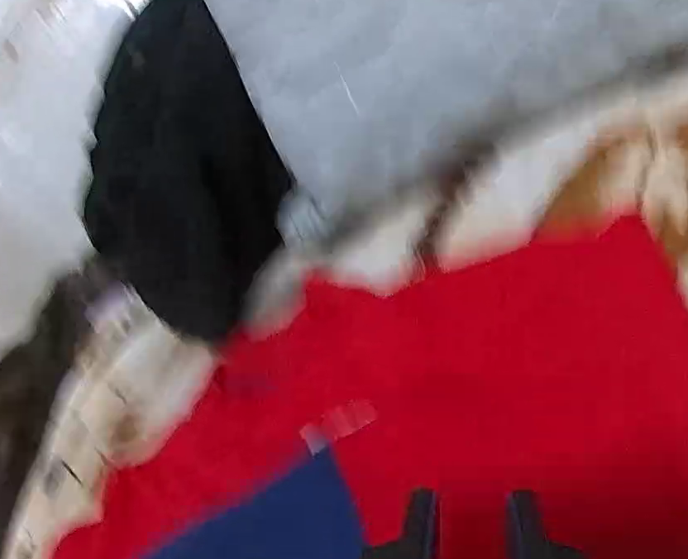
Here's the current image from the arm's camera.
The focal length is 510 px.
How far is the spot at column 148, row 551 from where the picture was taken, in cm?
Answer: 25.2 cm, roughly.
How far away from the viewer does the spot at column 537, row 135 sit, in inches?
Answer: It's about 12.4 in away.
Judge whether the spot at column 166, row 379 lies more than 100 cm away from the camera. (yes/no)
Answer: no
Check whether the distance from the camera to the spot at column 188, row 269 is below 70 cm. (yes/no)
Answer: yes
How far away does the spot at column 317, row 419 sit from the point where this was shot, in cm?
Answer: Roughly 23.5 cm.
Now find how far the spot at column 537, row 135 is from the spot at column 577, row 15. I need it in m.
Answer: Around 0.088 m.
